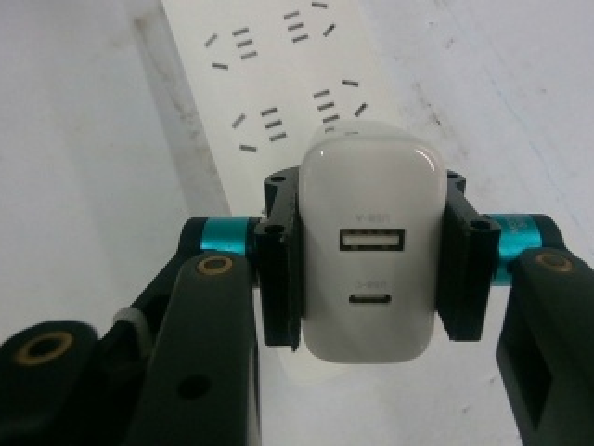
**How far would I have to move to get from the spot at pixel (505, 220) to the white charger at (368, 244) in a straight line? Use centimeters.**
3.1

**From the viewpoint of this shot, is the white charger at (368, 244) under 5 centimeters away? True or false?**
False

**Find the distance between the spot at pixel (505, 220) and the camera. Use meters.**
0.085

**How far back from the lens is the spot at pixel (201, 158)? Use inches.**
8.5

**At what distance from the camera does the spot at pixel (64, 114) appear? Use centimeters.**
22.4

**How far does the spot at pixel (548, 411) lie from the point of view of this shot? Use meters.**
0.058

